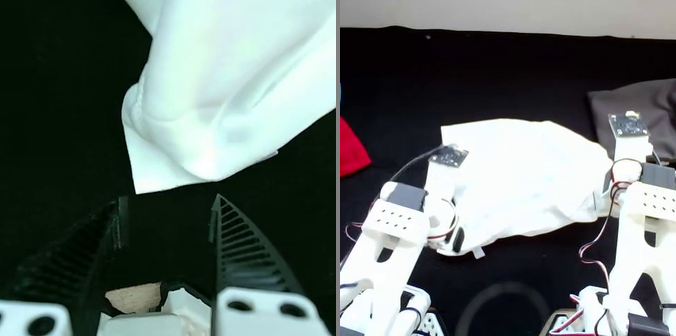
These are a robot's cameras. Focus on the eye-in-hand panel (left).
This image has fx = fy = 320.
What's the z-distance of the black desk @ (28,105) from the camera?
Looks like 5.9in.

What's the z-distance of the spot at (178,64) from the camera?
Looks like 5.1in.

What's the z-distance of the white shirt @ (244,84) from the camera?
Looks like 5.6in.

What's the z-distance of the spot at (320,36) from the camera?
Looks like 5.3in.

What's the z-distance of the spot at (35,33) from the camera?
Looks like 5.4in.

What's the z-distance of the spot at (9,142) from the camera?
Looks like 6.2in.

